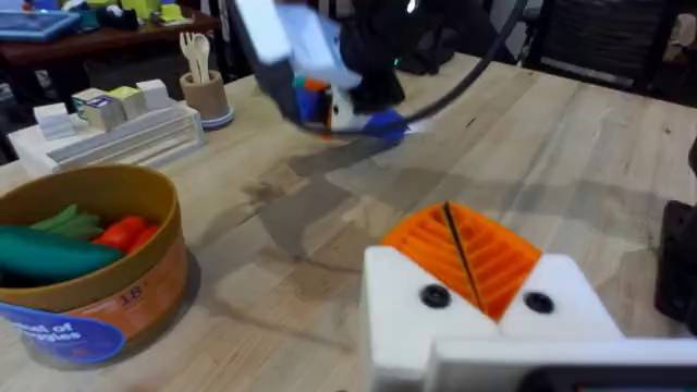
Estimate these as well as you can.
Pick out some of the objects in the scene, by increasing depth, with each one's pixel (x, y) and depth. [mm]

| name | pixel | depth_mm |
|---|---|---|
| green toy vegetable | [44, 257] | 250 |
| red toy vegetable | [122, 234] | 317 |
| green toy vegetable | [70, 223] | 317 |
| red toy vegetable | [149, 232] | 336 |
| white plastic tray | [155, 138] | 516 |
| brown cup | [208, 98] | 571 |
| blue coaster | [211, 123] | 588 |
| blue tablet | [43, 25] | 1240 |
| black office chair | [615, 44] | 1435 |

